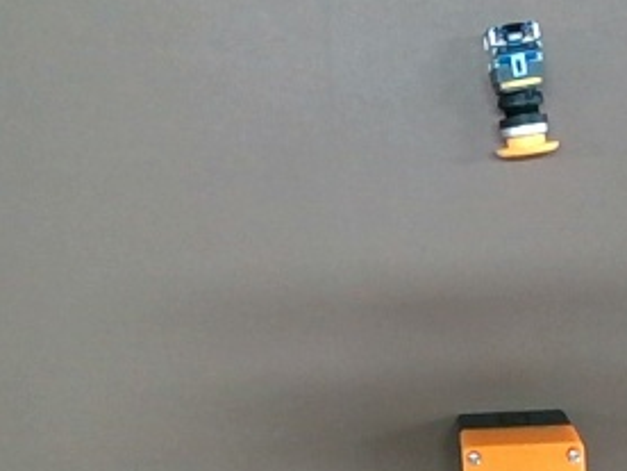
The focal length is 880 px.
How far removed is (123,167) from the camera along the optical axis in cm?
58.8

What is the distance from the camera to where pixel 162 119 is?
22.85 inches

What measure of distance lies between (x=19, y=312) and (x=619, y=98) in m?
0.421

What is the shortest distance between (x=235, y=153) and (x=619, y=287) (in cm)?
26.4

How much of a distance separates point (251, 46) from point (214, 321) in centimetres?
18.3

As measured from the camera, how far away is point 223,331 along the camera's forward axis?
0.594 meters

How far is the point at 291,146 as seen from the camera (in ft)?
1.879

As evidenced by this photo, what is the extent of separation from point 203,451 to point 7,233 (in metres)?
0.197

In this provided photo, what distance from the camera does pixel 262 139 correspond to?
0.575 meters

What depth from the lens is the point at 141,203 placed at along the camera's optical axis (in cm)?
58.9

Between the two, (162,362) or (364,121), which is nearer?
(364,121)

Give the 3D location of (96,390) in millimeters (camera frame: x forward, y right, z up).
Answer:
(610, -146, -104)

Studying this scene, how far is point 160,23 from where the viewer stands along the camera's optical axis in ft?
1.878

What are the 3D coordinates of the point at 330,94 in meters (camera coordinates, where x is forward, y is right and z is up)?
(0.566, 0.011, 0.091)

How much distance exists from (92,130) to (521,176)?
28.2 cm

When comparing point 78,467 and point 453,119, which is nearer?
point 453,119

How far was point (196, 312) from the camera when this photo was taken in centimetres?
59.5

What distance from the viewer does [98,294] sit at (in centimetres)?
60.1

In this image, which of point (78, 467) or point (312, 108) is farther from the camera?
point (78, 467)

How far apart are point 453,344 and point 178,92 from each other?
0.244m

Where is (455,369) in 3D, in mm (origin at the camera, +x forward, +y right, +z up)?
(580, 94, -88)
